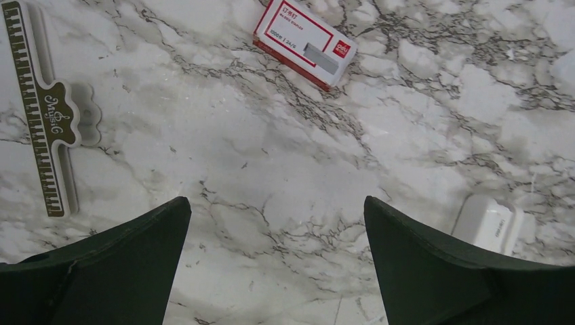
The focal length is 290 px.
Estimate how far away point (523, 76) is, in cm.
25.0
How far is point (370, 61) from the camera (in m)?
0.231
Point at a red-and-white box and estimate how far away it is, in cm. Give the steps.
Pixel: (294, 36)
Edge pixels: (288, 65), (319, 19)
Size in pixels = sqrt((319 - 288)^2 + (65 - 19)^2) = 55 px
Actual size ≈ 3.8 cm
Distance from the camera = focal length * actual size / size in pixels = 290 * 3.8 / 55 = 20.0 cm
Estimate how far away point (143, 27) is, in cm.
20.7
